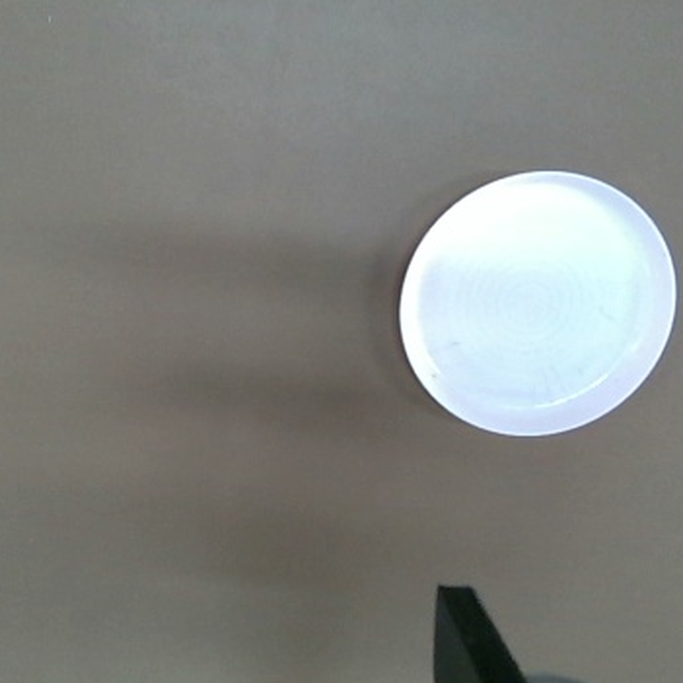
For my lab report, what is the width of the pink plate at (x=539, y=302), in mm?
Around 186 mm.
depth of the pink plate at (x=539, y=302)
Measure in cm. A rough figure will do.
Around 52 cm.
